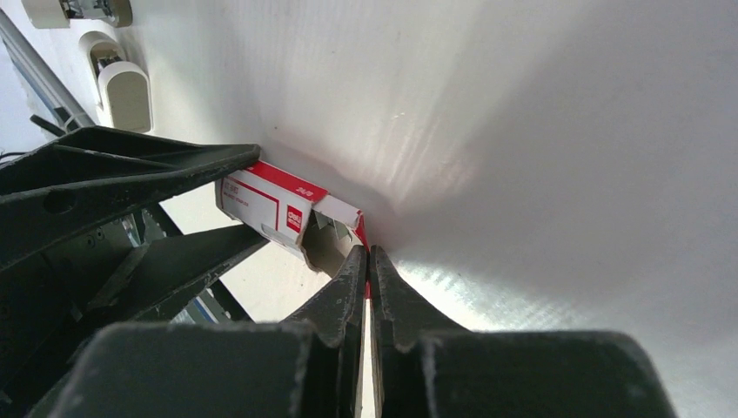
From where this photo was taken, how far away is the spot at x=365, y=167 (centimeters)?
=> About 13.9 centimeters.
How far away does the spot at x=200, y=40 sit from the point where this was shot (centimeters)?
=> About 18.1 centimeters.
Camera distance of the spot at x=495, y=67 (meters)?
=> About 0.092 meters.
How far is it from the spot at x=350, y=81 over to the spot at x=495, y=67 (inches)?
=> About 2.0 inches.
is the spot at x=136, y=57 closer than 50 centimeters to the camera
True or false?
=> True.
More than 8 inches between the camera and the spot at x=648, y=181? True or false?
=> False.
